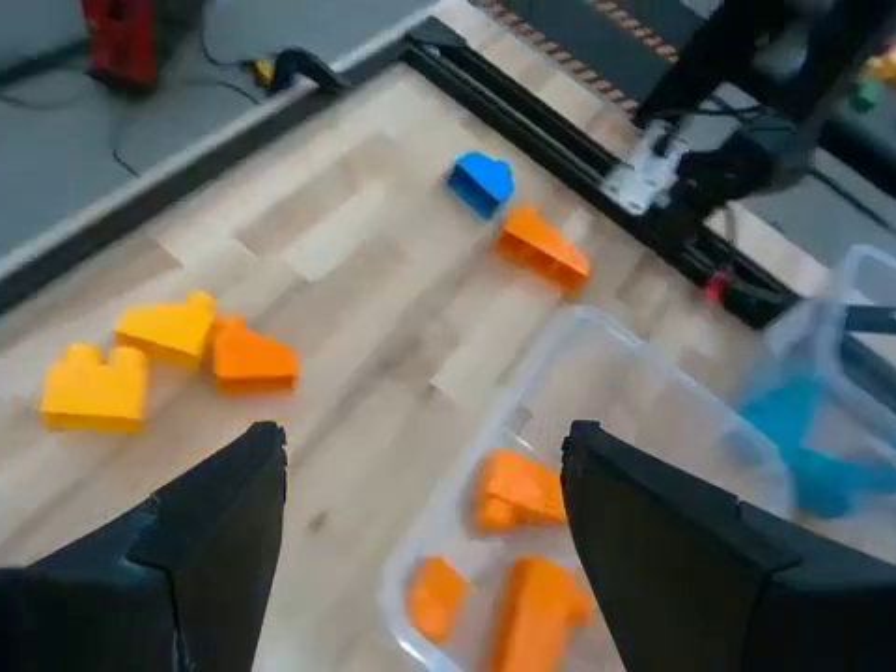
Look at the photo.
1. If the blue block seen at (480, 176) is dragged toward the small yellow block seen at (94, 391), which side of the blue block seen at (480, 176) leads, right or left?
left
2. Compared with the spot now at the image centre, does the small yellow block seen at (94, 391) slip out of the picture later or earlier when the camera turns left?
later
3. Which wording, closer to or farther from, turns 'the small yellow block seen at (94, 391) is ___ the lens than the blue block seen at (480, 176)' into an incorrect statement?
farther from
4. If the image were displayed upside down on a monitor, which of the blue block seen at (480, 176) or the small yellow block seen at (94, 391) would a viewer see further down the screen?
the blue block
